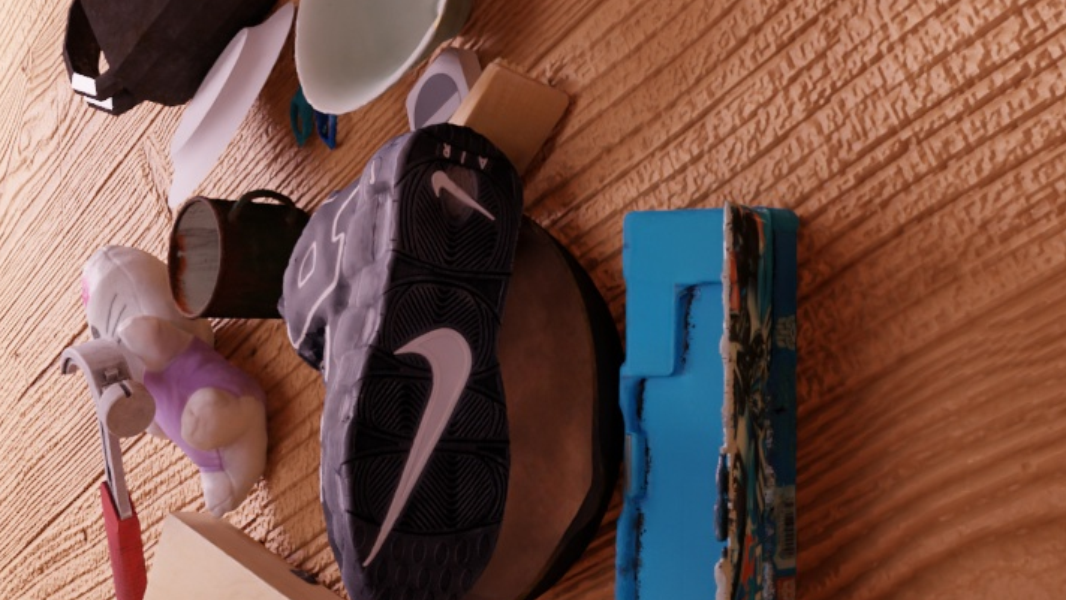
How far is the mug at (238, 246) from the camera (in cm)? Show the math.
Opposite edges: (169, 235), (300, 235)
Physical size: about 9.1 cm
Size in the image = 300 - 169 = 131 px
Focal length: about 1370 px
Distance from the camera = focal length * physical size / size in the image = 1370 * 9.1 / 131 = 95.2 cm
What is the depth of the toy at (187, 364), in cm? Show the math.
Opposite edges: (99, 248), (256, 484)
Physical size: about 20.9 cm
Size in the image = sqrt((256 - 99)^2 + (484 - 248)^2) = 283 px
Distance from the camera = focal length * physical size / size in the image = 1370 * 20.9 / 283 = 101.2 cm
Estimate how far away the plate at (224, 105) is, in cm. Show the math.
Opposite edges: (294, 5), (167, 202)
Physical size: about 17.1 cm
Size in the image = sqrt((294 - 167)^2 + (202 - 5)^2) = 234 px
Distance from the camera = focal length * physical size / size in the image = 1370 * 17.1 / 234 = 100.1 cm
